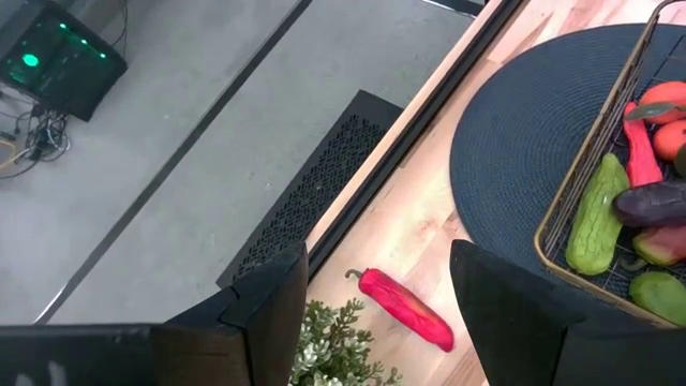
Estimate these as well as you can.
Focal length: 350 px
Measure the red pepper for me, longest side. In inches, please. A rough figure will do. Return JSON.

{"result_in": 5}

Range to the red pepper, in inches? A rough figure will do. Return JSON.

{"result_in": 15}

